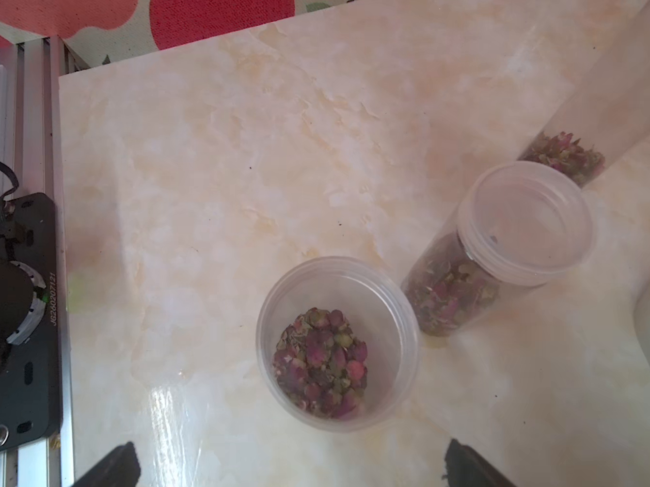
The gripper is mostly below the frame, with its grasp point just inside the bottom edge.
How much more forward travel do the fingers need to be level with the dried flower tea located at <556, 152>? Approximately 0.206m.
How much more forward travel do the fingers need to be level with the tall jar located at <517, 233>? Approximately 0.079m.
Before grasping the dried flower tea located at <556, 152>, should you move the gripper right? Yes.
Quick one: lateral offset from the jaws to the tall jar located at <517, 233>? Just about 0.102m to the right.
